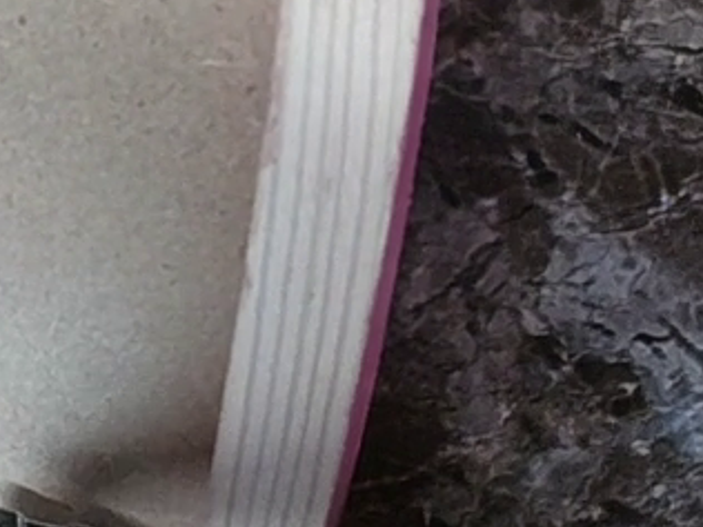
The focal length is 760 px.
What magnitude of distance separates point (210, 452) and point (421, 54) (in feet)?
0.197

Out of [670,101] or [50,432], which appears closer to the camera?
[670,101]

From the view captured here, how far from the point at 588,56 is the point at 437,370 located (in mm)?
43

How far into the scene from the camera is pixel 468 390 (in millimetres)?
98

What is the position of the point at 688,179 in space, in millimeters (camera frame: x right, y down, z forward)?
(42, -9, 87)

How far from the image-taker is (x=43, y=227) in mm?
99

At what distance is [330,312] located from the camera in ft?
0.279

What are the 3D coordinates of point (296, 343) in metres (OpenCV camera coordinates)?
(-0.006, 0.009, 0.086)

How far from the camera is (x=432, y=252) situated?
3.75 inches

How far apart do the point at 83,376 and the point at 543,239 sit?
0.214 ft

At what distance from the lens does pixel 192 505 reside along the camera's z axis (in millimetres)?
105

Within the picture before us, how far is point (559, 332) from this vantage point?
95 mm

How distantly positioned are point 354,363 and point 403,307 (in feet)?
0.047

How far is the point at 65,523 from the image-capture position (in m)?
0.110

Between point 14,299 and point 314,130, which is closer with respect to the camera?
point 314,130

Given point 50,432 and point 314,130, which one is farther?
point 50,432

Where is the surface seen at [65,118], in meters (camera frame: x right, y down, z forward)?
(-0.038, -0.019, 0.095)

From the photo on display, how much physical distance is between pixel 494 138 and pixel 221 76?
34mm

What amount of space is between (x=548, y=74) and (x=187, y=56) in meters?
0.044

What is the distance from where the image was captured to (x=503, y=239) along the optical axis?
3.67 inches

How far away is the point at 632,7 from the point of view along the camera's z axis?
0.084 meters
